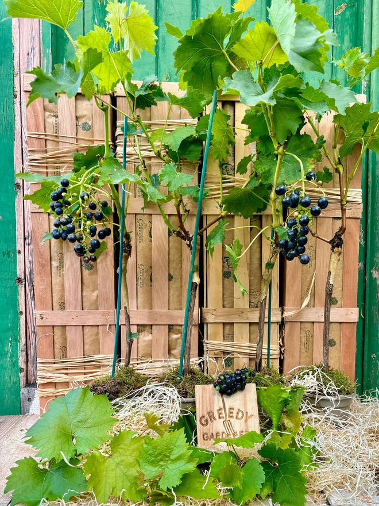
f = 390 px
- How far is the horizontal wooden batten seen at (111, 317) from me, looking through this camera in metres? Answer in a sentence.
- From the lens, the horizontal wooden batten seen at (111, 317) is about 0.720 m away.
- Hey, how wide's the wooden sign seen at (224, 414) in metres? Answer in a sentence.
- The true width of the wooden sign seen at (224, 414) is 0.092 m.
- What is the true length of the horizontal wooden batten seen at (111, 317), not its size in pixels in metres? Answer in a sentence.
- Along its longest axis, the horizontal wooden batten seen at (111, 317) measures 0.295 m.
